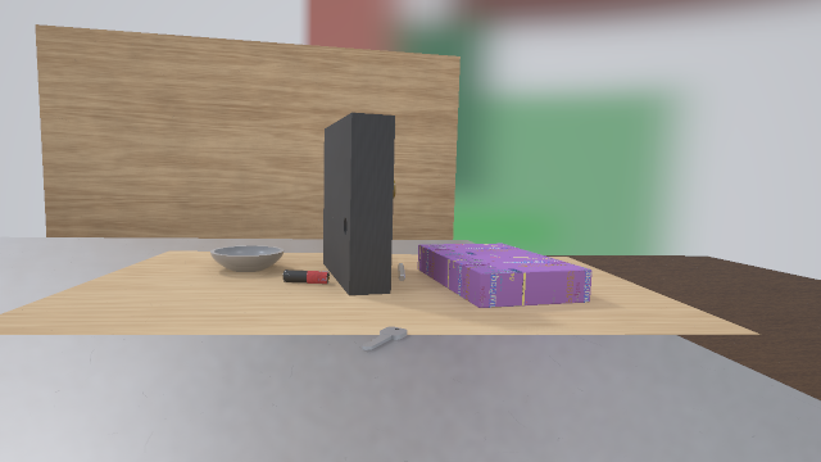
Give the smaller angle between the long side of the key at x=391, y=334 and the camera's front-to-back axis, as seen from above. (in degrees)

29

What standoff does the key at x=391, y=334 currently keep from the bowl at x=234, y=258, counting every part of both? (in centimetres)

25.7

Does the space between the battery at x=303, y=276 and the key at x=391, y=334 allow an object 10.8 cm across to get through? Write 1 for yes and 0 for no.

1

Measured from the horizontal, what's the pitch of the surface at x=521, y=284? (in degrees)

90

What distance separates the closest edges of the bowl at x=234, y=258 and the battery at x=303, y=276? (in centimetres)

4.7

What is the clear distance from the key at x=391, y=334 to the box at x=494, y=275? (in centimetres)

10.6

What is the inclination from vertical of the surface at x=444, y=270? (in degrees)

0

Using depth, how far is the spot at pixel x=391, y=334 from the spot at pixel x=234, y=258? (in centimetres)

28.5

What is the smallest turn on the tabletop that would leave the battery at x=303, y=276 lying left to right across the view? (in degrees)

4

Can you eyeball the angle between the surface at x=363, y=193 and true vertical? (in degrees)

0

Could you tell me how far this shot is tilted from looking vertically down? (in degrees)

84

